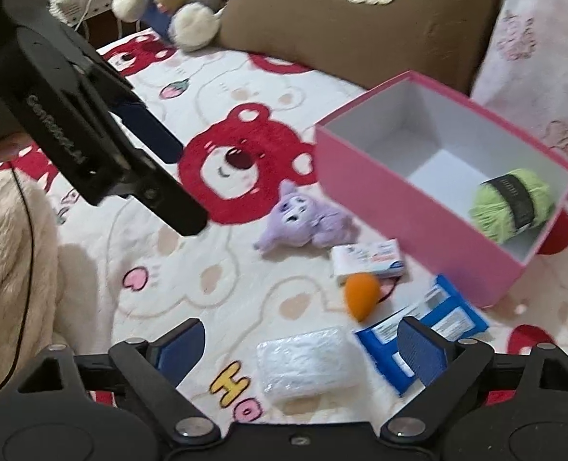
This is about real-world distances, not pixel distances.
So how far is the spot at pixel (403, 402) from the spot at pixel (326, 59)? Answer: approximately 0.615 m
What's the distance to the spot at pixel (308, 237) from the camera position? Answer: approximately 0.433 m
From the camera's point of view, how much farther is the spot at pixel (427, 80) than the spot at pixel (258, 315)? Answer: approximately 0.072 m
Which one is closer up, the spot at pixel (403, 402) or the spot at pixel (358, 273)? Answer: the spot at pixel (403, 402)
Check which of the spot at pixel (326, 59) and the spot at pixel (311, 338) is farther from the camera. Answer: the spot at pixel (326, 59)
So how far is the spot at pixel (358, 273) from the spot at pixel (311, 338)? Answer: approximately 0.098 m
